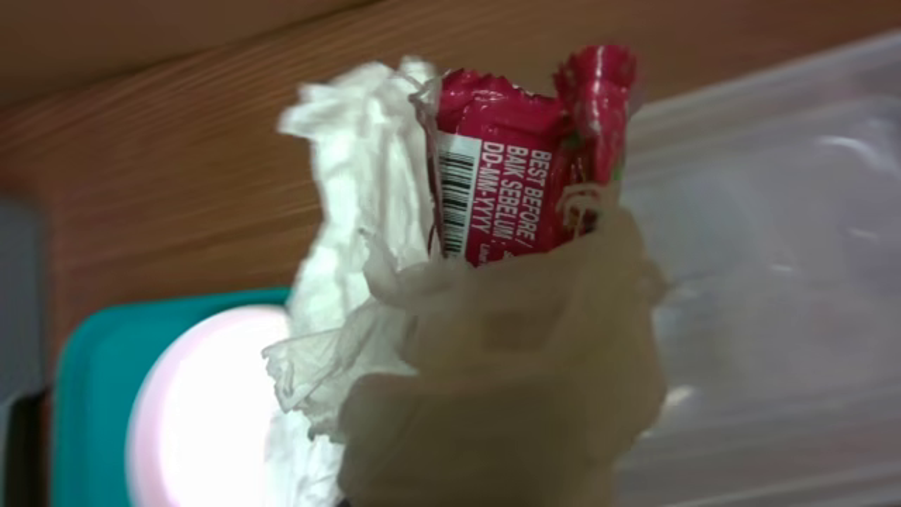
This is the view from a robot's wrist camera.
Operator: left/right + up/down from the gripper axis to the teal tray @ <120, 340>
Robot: 26.4 cm to the left; 14.5 cm down
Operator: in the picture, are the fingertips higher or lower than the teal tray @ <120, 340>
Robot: lower
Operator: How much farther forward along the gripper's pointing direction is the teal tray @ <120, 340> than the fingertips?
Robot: 22.8 cm
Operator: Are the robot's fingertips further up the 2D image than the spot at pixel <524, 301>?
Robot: no
